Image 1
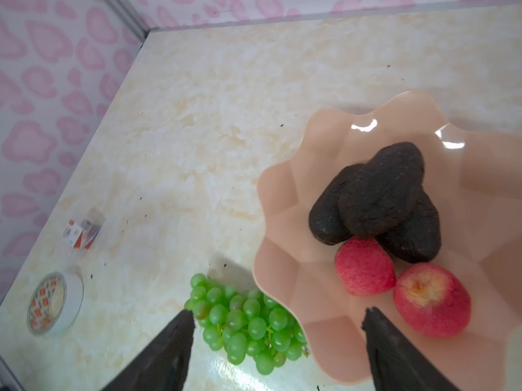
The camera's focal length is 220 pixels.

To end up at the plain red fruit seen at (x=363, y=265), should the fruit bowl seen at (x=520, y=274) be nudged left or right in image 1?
left
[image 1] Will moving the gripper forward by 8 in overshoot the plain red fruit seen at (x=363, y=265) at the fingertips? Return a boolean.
true
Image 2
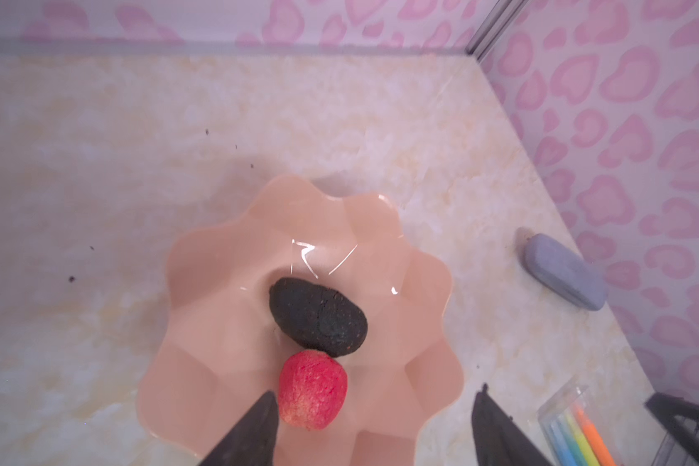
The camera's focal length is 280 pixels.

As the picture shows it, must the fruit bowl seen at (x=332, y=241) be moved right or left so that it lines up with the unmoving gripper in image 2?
right
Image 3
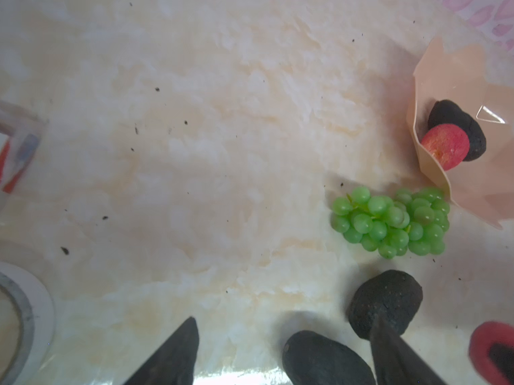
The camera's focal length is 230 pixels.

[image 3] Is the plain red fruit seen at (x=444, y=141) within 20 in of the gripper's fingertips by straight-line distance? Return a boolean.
true
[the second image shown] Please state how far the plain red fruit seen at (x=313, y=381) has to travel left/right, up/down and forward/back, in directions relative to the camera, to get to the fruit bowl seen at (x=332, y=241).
right: 0.1 in, up: 4.0 in, forward: 2.9 in
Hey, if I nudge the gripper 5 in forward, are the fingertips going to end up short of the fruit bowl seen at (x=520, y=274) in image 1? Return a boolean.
false
